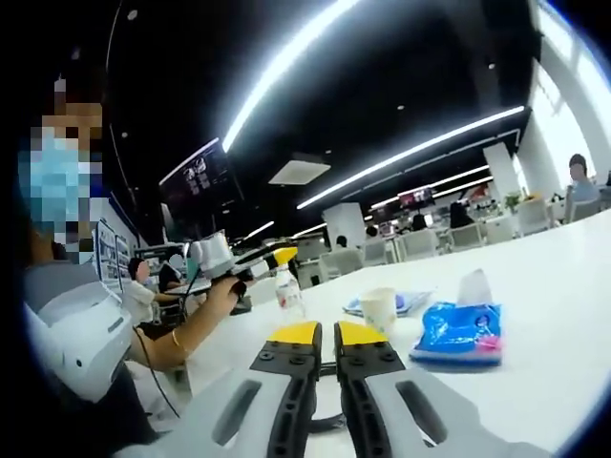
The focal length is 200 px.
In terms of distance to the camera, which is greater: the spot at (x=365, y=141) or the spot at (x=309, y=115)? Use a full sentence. When the spot at (x=365, y=141) and the spot at (x=309, y=115) are compared by camera distance, the farther is the spot at (x=365, y=141).
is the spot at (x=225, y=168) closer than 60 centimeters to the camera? Nope.
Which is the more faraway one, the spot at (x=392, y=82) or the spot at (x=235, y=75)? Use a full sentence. Between the spot at (x=392, y=82) and the spot at (x=235, y=75), the object deeper in the scene is the spot at (x=392, y=82).
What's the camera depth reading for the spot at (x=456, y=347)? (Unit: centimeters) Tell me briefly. The camera depth at the spot at (x=456, y=347) is 17 centimeters.
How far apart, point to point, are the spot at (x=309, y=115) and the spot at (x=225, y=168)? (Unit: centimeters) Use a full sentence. The distance separating the spot at (x=309, y=115) and the spot at (x=225, y=168) is roughly 217 centimeters.
